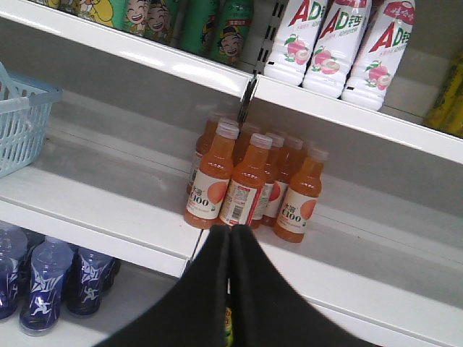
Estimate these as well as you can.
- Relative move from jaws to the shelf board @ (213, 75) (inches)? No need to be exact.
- left by 1 inch, then up by 0 inches, then forward by 15 inches
